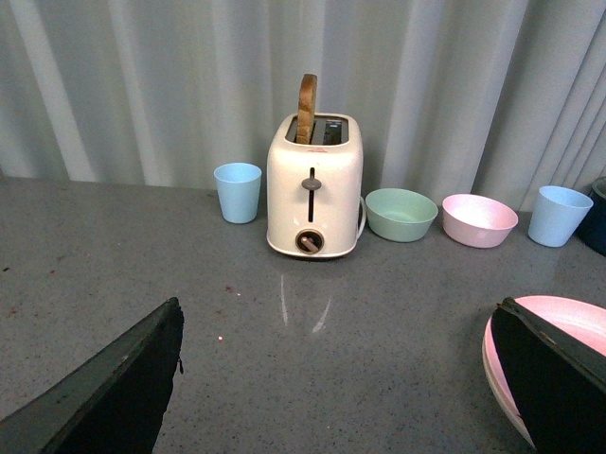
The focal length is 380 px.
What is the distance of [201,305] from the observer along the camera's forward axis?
1.564 feet

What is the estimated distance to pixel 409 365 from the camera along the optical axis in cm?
40.6

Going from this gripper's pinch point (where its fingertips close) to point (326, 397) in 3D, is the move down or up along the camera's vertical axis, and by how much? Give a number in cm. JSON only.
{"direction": "down", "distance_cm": 14.1}

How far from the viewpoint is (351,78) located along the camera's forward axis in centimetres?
65.6

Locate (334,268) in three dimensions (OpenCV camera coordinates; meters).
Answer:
(0.047, 0.052, 0.556)

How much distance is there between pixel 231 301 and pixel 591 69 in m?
0.637

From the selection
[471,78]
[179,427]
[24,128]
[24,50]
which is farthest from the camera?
[24,128]

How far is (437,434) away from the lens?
34.0 cm

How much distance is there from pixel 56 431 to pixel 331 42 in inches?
25.88

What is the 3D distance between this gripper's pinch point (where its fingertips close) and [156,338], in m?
0.045

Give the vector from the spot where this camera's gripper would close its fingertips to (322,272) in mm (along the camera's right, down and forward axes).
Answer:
(19, 37, 444)

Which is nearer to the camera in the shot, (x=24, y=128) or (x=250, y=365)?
(x=250, y=365)

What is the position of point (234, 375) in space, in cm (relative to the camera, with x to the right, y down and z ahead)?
(-7.1, 14.8, 38.9)

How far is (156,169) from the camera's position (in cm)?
74.2

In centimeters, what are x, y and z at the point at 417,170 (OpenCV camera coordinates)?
(22.0, -12.0, 72.8)

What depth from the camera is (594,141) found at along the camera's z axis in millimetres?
637

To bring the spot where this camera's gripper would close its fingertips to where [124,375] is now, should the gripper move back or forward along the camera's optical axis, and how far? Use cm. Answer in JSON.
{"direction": "back", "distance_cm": 3.0}

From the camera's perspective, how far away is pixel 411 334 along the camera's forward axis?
446 millimetres

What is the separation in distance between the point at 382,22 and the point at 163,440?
634mm

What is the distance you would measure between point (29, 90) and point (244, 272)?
22.09 inches

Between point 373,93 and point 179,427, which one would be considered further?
point 373,93

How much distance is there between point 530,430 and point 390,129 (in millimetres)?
625

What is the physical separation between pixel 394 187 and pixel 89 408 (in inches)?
27.92

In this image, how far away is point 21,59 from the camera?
0.666m

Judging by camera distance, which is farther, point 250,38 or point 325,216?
point 250,38

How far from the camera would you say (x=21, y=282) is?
0.509 m

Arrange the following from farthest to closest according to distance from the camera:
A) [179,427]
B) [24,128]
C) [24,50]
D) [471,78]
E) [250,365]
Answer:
[24,128]
[24,50]
[471,78]
[250,365]
[179,427]
